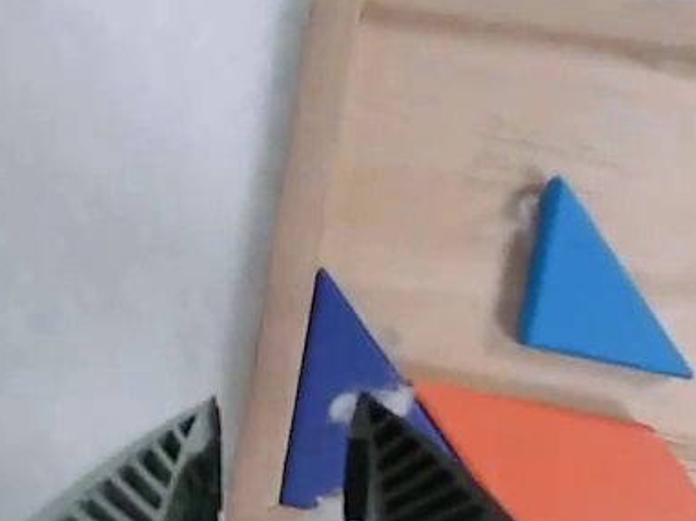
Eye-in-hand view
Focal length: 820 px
**Question:** Is the purple triangle @ (327, 367) further back in the scene than the spot at pixel (90, 516)?
**Answer:** yes

**Question:** From where this photo was taken, how far away is the spot at pixel (144, 237)?
**Answer:** roughly 17.6 cm

**Question:** Where along the depth axis is the spot at pixel (512, 19), counting from the camera?
**Answer:** roughly 17.9 cm

**Question:** The purple triangle @ (327, 367) from the spot at pixel (512, 19), distance?
**Answer:** roughly 8.3 cm

**Question:** If you stretched a string from the spot at pixel (24, 518) straight to the spot at pixel (90, 516), how long would it be?
**Answer:** roughly 9.1 cm

